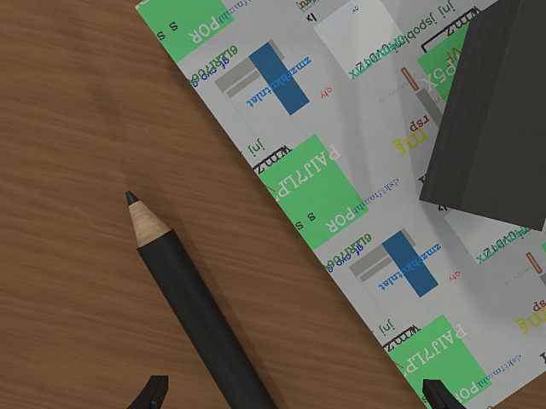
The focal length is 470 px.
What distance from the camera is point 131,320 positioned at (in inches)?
8.64

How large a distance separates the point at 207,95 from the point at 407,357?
0.463 feet

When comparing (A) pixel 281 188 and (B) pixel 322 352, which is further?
(B) pixel 322 352

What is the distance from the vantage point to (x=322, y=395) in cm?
22.5

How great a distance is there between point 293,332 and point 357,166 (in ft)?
0.280

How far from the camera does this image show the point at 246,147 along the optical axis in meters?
0.194

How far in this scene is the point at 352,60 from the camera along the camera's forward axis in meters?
0.191

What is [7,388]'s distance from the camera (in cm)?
22.1

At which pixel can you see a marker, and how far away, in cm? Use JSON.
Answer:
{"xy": [197, 310], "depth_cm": 20.1}

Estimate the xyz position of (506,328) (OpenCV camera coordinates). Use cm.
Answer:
(10.2, 5.4, 20.4)

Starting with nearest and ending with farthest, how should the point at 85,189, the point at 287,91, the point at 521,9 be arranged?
1. the point at 521,9
2. the point at 287,91
3. the point at 85,189

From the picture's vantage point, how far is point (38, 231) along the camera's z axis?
0.703ft

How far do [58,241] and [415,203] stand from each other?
16.1 centimetres

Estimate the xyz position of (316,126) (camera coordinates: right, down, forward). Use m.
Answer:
(0.018, -0.032, 0.194)

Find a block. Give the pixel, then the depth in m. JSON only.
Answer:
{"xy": [496, 120], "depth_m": 0.154}

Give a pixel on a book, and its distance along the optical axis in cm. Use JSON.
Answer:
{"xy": [363, 169], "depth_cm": 19.6}

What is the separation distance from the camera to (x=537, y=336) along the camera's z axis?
0.205 meters

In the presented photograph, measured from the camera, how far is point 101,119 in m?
0.210

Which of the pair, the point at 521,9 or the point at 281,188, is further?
the point at 281,188

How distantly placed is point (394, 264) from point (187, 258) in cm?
9.0
